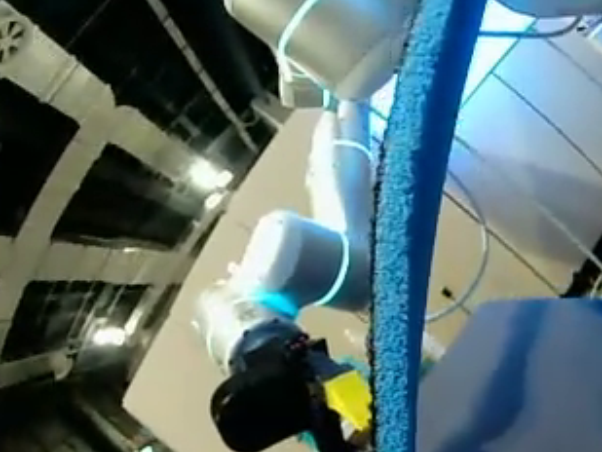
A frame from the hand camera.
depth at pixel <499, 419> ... 1.6 ft.
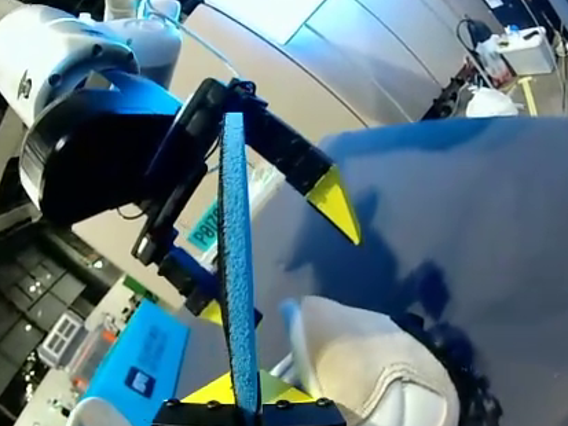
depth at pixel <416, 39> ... 6.3 ft.
